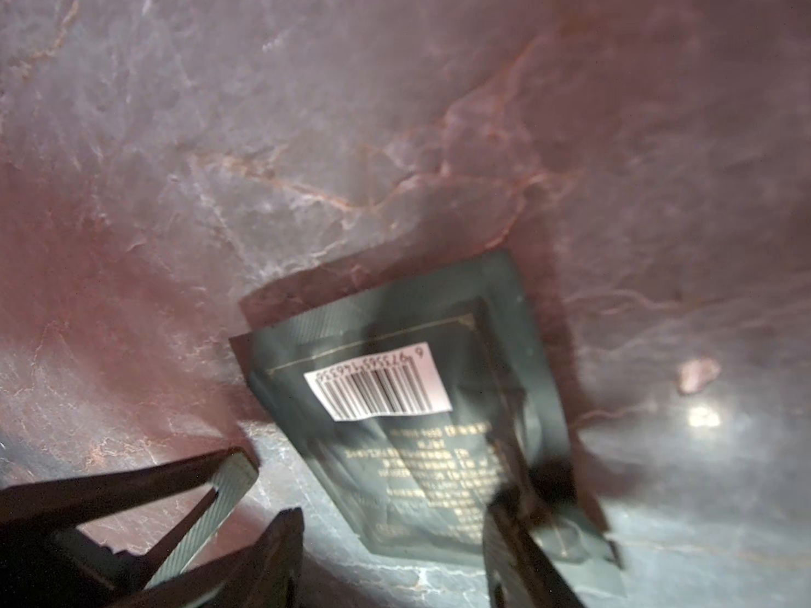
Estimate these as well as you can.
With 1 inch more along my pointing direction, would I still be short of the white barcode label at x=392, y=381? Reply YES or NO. NO.
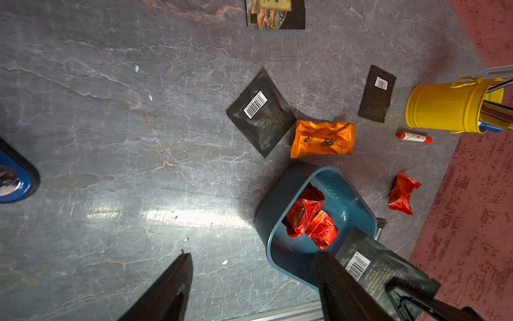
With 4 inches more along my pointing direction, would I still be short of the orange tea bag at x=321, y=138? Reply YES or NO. YES.
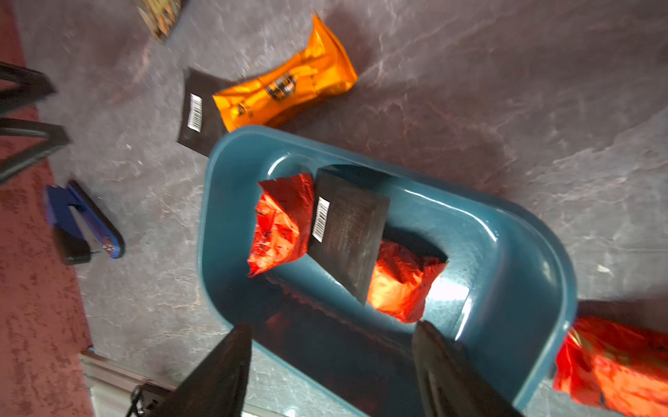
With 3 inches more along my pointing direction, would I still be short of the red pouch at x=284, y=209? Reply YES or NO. YES.
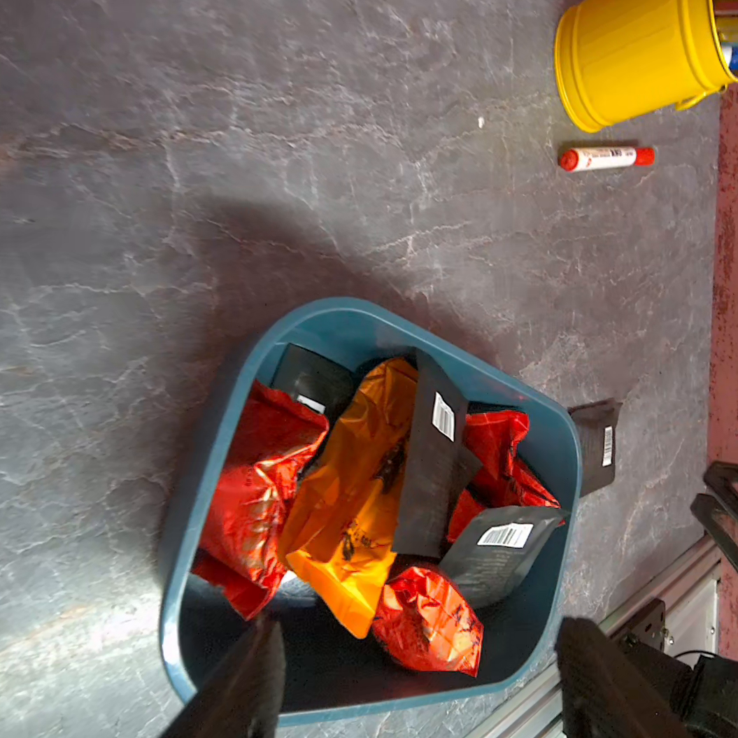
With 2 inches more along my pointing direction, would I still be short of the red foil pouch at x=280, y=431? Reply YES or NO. YES.
